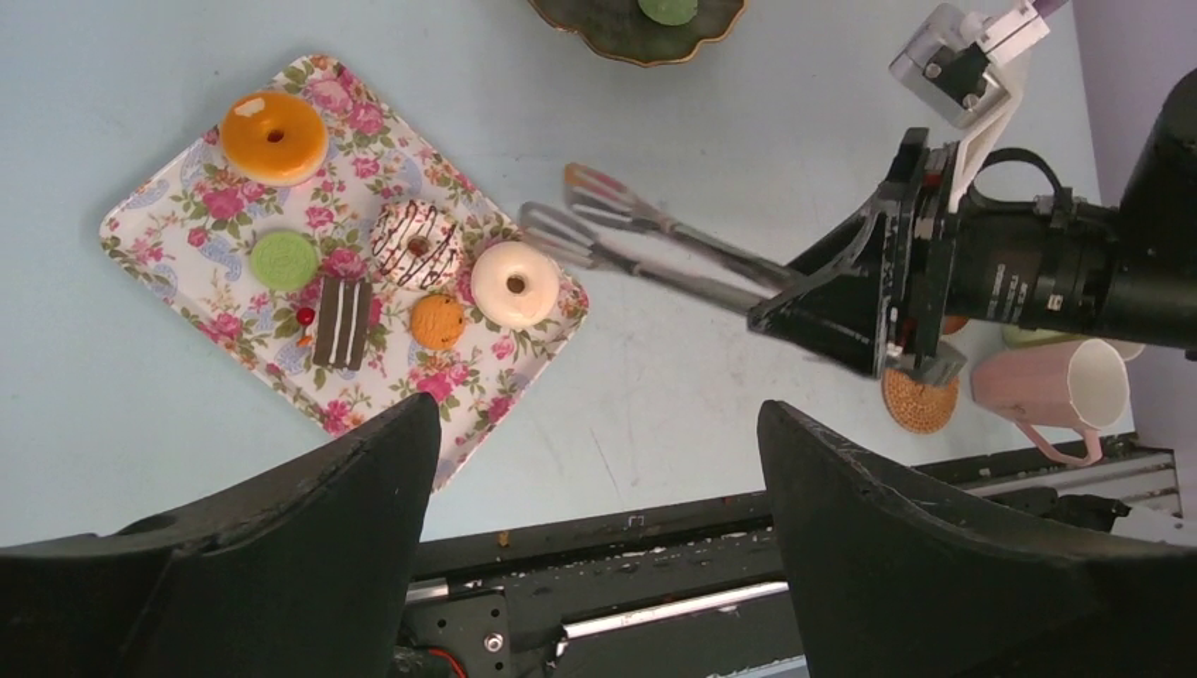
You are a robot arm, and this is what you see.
Along the camera's viewing axis, the small orange biscuit @ 438,314 is 19 inches out.
Along the camera's viewing axis, the chocolate bar @ 346,295 is 17 inches out.
Along the camera's viewing axis, the white doughnut @ 517,278 is 19 inches out.
Along the camera's viewing axis, the green disc @ 284,262 is 17 inches out.
Measured across, the white doughnut @ 517,278 comes to 3 inches.
